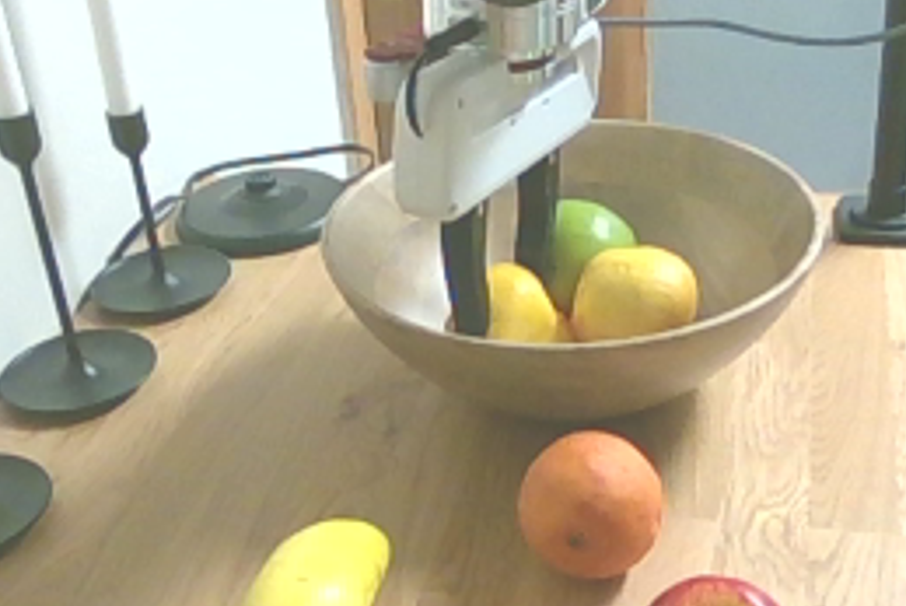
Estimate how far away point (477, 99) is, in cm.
73.2
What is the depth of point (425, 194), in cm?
72.8
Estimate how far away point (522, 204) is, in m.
0.869
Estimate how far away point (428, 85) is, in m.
0.711
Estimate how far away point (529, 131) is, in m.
0.798
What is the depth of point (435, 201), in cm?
72.6
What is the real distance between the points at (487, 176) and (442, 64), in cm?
7.1
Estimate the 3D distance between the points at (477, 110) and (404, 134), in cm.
4.5
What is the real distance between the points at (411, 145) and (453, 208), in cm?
4.0
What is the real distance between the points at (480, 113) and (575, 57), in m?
0.123
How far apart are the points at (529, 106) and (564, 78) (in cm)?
4.8
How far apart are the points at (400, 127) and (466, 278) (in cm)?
11.0
